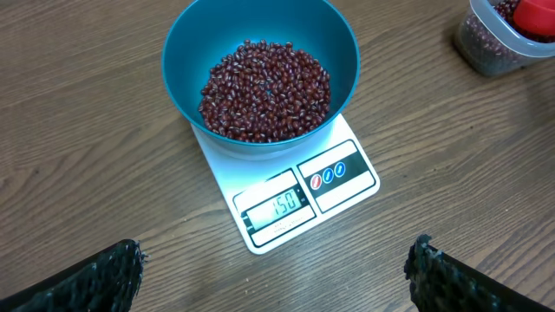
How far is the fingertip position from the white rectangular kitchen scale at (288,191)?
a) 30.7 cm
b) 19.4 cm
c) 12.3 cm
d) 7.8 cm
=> b
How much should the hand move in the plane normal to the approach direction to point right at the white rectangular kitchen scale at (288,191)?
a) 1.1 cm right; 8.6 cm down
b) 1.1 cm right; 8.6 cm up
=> a
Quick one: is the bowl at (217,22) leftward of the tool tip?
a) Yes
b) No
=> a
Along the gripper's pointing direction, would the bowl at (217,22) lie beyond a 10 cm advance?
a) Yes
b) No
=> a
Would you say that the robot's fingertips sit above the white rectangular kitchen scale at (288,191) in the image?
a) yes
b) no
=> b
